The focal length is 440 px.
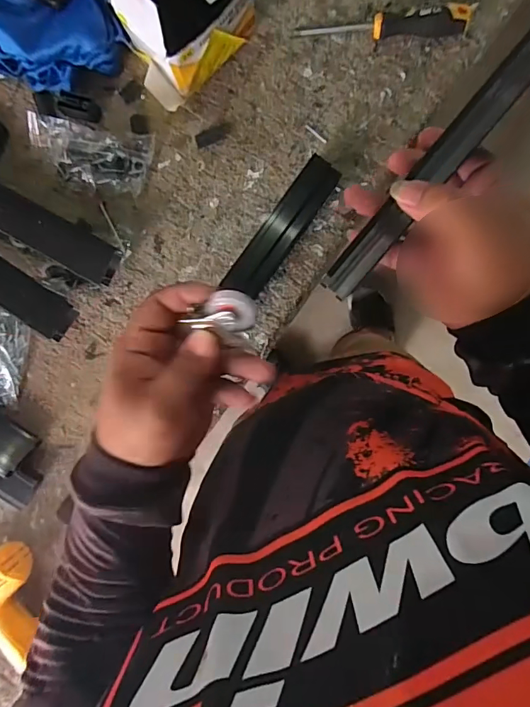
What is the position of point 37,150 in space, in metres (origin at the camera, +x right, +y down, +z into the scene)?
(-0.288, -0.257, 0.556)

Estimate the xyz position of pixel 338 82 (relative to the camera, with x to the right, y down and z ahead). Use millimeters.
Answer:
(90, -328, 534)

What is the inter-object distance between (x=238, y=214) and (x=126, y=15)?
23.6 centimetres

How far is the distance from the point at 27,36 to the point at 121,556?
0.55m

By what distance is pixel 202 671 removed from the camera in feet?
0.66

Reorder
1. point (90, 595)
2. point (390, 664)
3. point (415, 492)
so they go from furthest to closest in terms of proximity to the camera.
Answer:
point (90, 595) → point (415, 492) → point (390, 664)

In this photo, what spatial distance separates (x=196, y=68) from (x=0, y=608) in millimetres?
697

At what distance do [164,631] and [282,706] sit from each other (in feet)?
0.28

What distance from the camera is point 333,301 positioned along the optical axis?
4.606 feet

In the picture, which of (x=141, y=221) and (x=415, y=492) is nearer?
(x=415, y=492)

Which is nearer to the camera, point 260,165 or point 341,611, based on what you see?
point 341,611

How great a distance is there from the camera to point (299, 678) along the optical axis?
0.617ft

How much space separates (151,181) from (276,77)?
0.20 m

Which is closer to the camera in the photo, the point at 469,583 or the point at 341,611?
the point at 469,583

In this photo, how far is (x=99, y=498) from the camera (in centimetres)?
29.8

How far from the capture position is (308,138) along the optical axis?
542 millimetres

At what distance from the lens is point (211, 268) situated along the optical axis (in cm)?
56.0

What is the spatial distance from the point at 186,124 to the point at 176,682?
1.831 ft

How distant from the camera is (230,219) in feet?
1.82

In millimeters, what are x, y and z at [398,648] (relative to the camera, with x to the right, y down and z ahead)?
(54, 118, 179)

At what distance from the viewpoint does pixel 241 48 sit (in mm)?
538

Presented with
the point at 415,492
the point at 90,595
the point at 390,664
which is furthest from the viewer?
the point at 90,595

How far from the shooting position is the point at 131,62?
55.0cm
